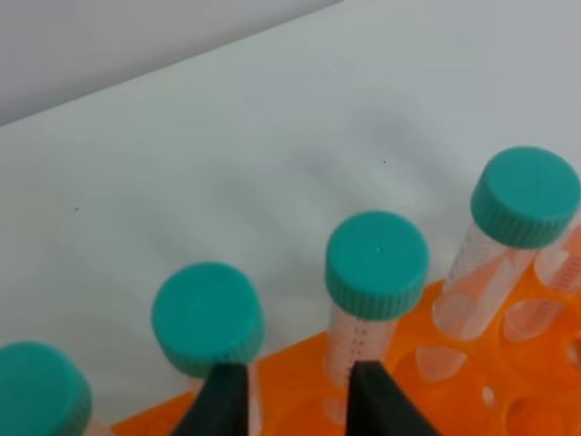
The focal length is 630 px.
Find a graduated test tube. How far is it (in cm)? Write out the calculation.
Location: (208, 323)
Opposite edges: (164, 351), (257, 351)
Apparent size = 257 − 164 = 93 px
Actual size ≈ 1.7 cm
Depth = focal length × actual size ÷ apparent size = 630 × 1.7 ÷ 93 = 11.5 cm
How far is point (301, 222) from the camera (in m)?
0.273
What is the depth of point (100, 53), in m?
0.316
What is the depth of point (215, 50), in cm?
33.8
